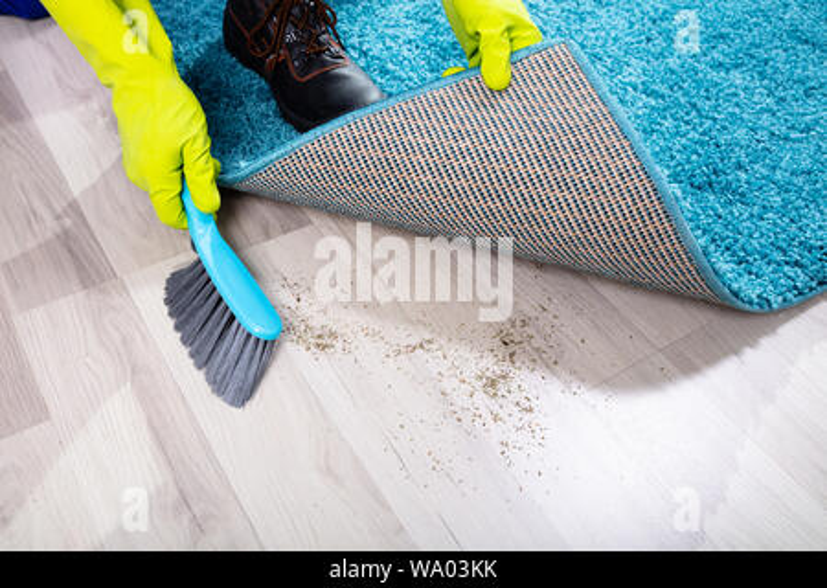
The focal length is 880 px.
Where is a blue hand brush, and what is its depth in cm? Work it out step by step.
Pixel: (221, 313)
Endpoints: (184, 182), (245, 401)
Size in the image = √((245 − 184)² + (401 − 182)²) = 227 px
True size ≈ 24.1 cm
Distance = focal length × true size / size in the image = 880 × 24.1 / 227 = 93.4 cm
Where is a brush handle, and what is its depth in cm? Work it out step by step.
Pixel: (230, 274)
Endpoints: (184, 182), (272, 339)
Size in the image = √((272 − 184)² + (339 − 182)²) = 180 px
True size ≈ 19.0 cm
Distance = focal length × true size / size in the image = 880 × 19.0 / 180 = 92.9 cm
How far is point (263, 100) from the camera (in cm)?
117.1
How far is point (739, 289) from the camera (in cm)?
94.7
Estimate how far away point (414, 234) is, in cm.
104.7
